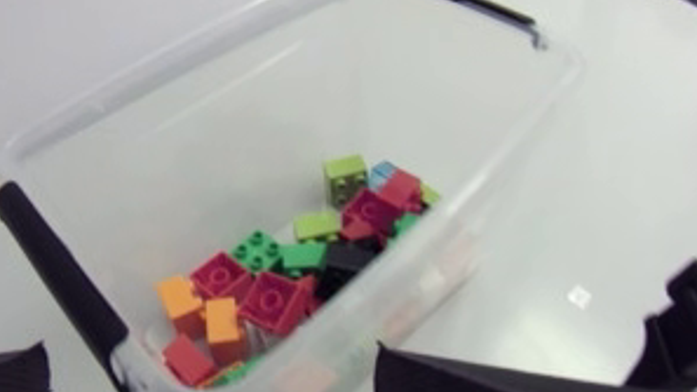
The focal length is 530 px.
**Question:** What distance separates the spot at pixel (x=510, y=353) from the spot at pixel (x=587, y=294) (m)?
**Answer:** 0.09

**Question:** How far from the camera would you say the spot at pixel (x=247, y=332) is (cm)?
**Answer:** 32

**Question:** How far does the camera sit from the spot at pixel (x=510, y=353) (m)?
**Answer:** 0.35

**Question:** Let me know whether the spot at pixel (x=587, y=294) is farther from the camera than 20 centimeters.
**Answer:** yes

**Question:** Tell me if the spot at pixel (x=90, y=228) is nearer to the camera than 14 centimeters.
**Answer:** no

